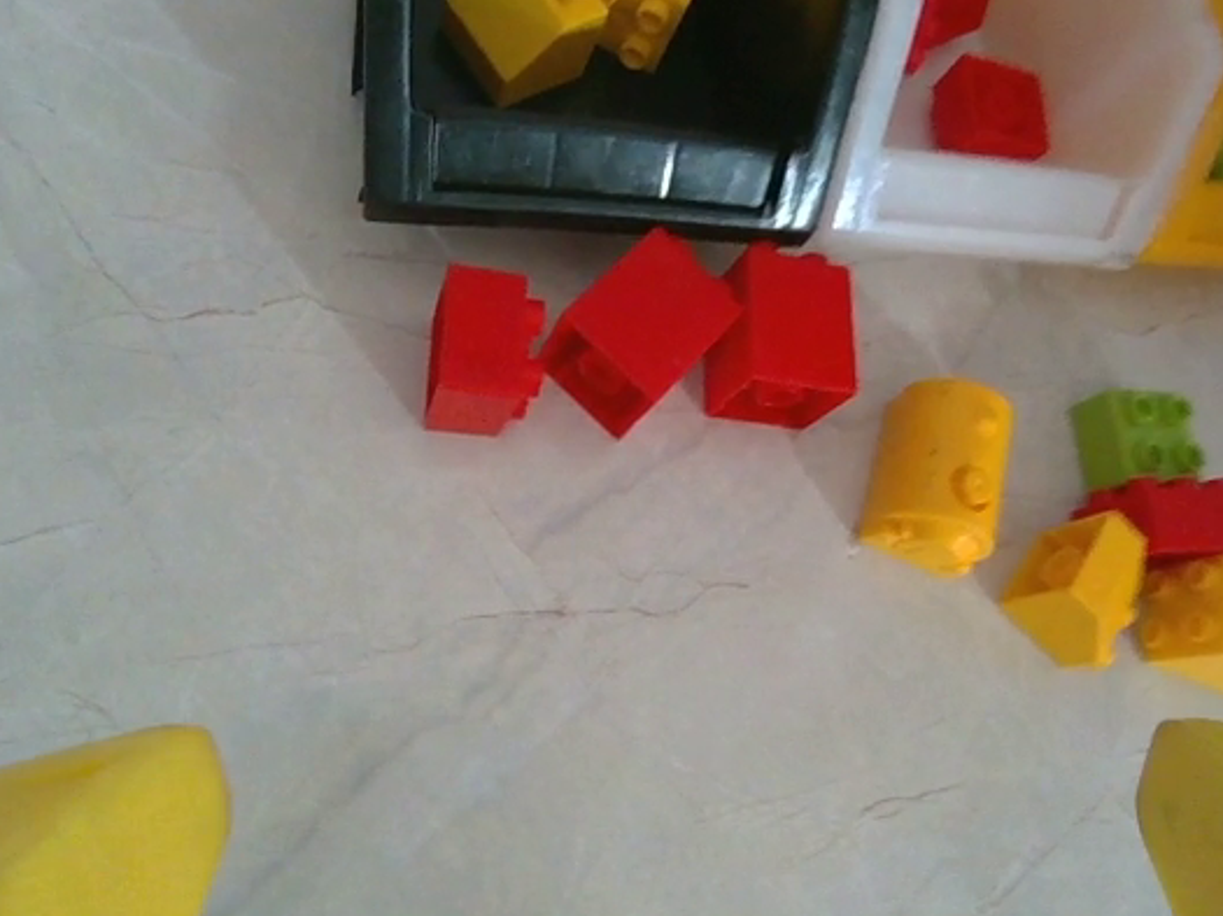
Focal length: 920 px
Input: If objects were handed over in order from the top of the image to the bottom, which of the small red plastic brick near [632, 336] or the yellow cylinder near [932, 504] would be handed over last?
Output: the yellow cylinder
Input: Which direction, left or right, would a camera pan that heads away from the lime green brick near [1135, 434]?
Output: left
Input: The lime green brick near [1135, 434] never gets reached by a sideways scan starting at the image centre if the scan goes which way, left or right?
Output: left
